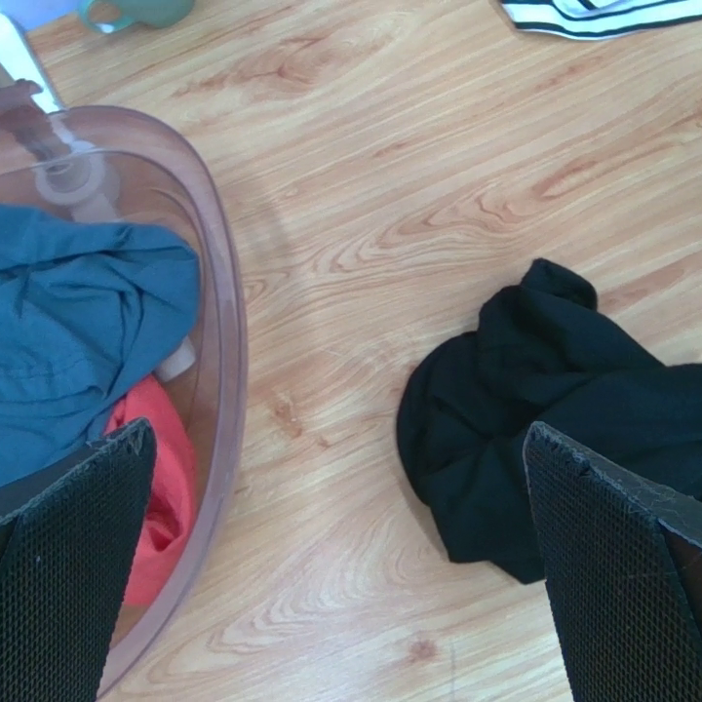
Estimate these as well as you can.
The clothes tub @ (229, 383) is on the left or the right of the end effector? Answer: left
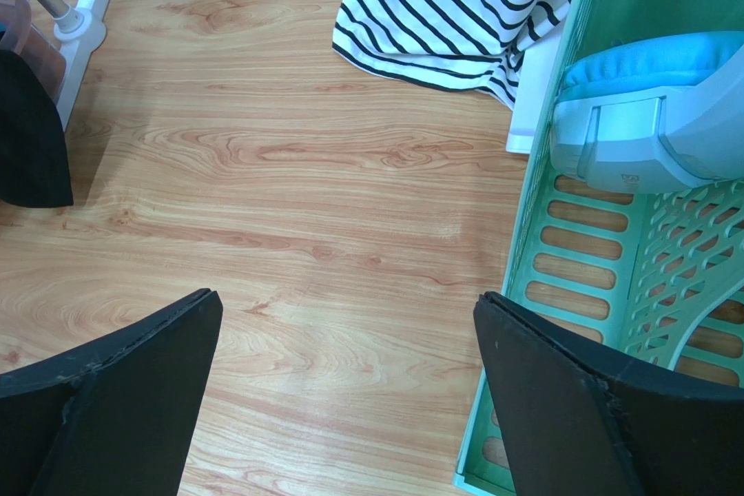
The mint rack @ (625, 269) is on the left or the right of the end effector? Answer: right
